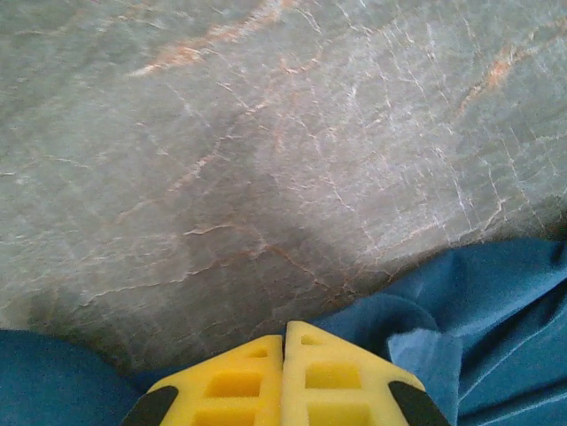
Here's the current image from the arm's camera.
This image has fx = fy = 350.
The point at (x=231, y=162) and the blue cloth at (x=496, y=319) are 16.8 cm apart.
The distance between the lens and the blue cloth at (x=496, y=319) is 19.2 cm.
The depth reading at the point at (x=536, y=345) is 22.2 cm.
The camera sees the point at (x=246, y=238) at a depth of 18.2 cm.
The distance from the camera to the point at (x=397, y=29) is 17.1 cm.
